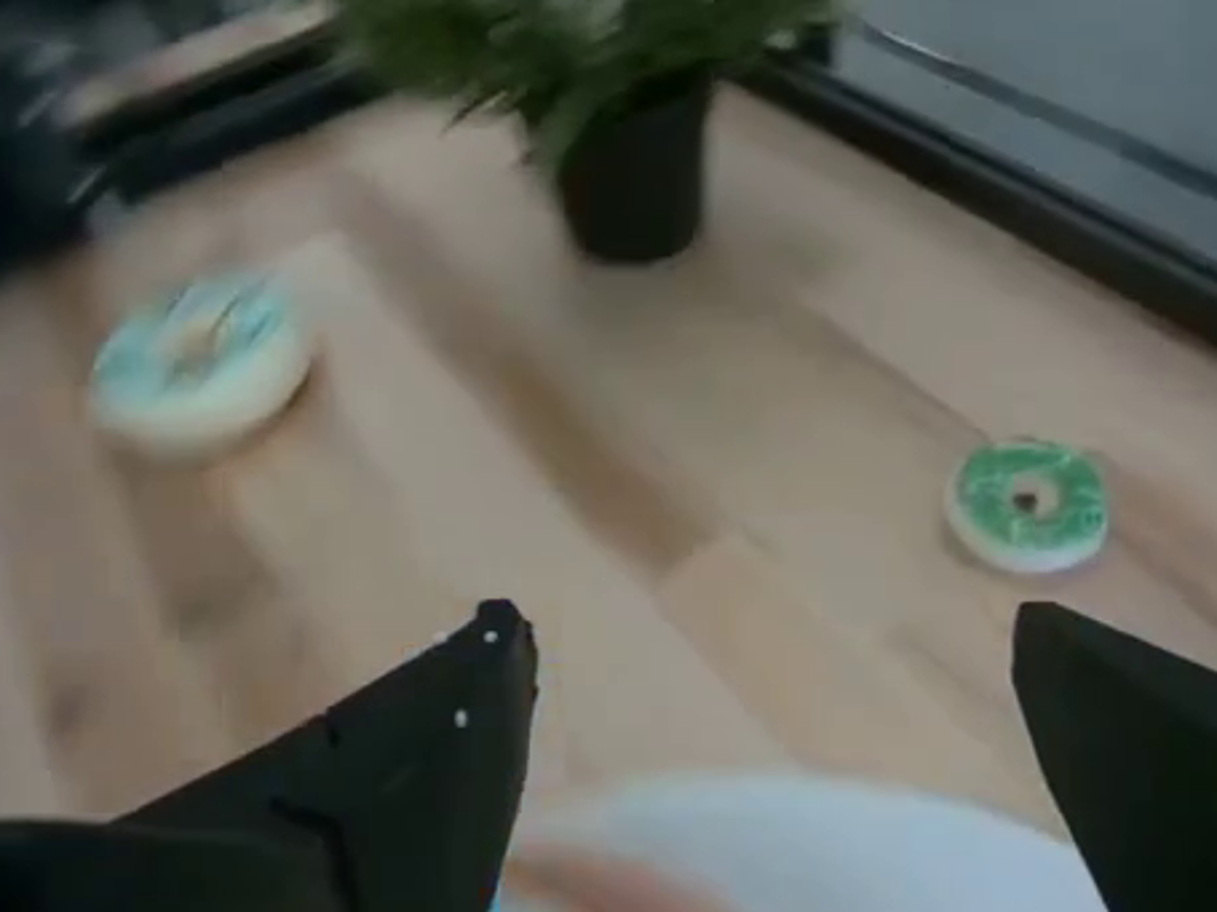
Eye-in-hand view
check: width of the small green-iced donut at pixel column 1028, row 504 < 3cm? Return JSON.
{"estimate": false}
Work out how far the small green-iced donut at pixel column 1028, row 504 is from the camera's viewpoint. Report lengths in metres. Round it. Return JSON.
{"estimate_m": 0.27}
